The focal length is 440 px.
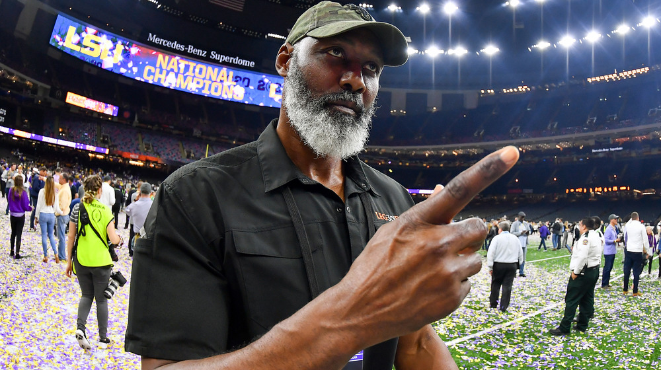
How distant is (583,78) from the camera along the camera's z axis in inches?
1896

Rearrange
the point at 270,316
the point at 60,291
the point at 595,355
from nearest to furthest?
the point at 270,316, the point at 595,355, the point at 60,291

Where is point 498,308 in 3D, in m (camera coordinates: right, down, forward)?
(4.18, 3.08, 11.09)

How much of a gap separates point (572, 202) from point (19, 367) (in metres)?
49.7

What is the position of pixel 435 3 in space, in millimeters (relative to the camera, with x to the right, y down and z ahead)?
(9910, -17055, 41781)

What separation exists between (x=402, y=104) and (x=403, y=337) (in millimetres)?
57006

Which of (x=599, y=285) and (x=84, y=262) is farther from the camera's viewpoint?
(x=599, y=285)

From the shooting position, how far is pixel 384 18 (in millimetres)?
43156

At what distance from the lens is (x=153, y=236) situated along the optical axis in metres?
1.17

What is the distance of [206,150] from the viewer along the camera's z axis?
45375 millimetres

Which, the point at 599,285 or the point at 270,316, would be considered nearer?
the point at 270,316

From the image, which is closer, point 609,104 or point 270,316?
point 270,316

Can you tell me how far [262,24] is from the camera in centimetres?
4450

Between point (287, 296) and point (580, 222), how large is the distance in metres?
10.6

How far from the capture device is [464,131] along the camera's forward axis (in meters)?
55.7

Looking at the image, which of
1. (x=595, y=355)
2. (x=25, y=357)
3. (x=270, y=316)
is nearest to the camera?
(x=270, y=316)

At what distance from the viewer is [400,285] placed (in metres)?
0.94

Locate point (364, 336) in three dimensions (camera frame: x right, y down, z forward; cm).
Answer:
(7, 32, 93)

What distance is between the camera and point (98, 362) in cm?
600

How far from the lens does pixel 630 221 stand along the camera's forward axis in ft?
42.2

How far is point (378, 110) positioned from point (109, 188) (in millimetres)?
45612

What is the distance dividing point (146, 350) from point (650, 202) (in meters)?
50.5

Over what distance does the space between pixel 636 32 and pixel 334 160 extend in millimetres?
54470
